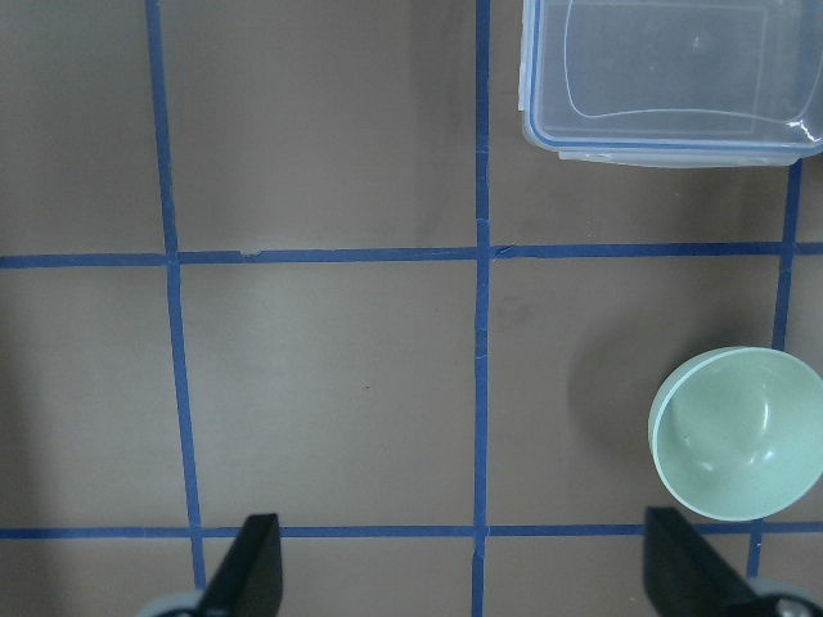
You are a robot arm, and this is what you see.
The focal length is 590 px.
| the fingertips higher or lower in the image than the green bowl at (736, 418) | lower |
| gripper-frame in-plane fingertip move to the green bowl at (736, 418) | right by 25.0cm, down by 6.2cm |
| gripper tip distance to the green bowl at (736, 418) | 41.1cm |
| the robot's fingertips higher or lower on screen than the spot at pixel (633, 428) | lower |
